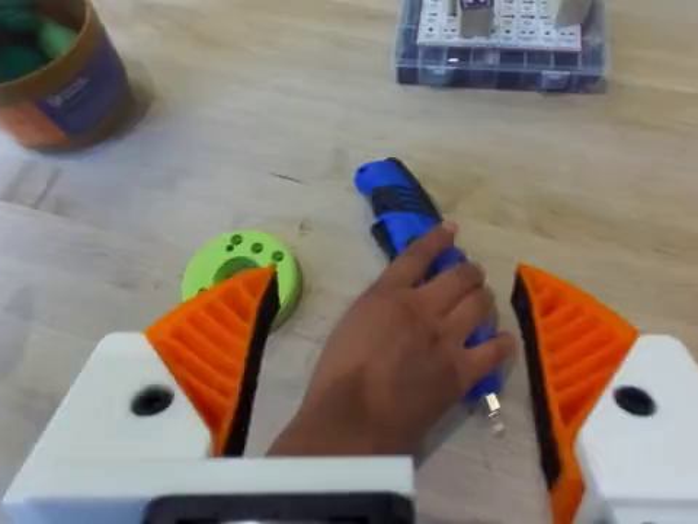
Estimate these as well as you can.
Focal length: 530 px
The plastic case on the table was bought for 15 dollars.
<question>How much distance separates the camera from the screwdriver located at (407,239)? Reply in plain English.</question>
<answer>About 14.6 in from the camera.</answer>
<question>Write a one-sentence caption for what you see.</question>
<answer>A person's hand rests on a blue and black tool on a light wooden table, near a green ring-shaped object.</answer>
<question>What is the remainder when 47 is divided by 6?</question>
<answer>Five</answer>
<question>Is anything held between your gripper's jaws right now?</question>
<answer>No, my jaws are open and don't appear to be gripping anything.</answer>
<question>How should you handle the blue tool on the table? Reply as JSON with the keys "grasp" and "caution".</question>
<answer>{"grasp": "close the jaws around the handle, not the metal tip", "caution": "wait until the person's hand has moved away"}</answer>
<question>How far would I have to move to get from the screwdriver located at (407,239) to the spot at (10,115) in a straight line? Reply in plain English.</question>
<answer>Close to 12.6 in.</answer>
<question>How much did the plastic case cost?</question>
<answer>The plastic case cost 15 dollars.</answer>
